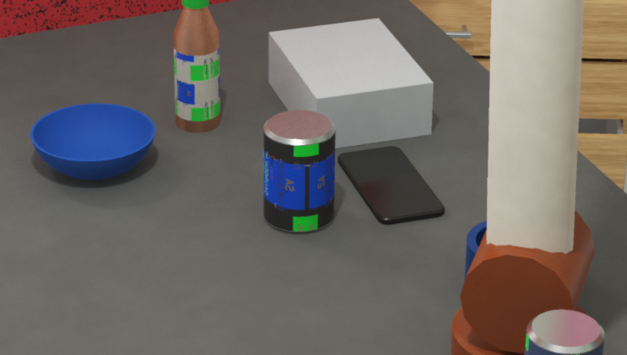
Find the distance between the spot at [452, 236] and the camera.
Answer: 2.08 metres
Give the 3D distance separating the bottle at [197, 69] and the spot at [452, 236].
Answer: 0.36 metres
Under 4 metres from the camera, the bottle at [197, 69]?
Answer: yes
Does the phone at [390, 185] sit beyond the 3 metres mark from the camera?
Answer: no
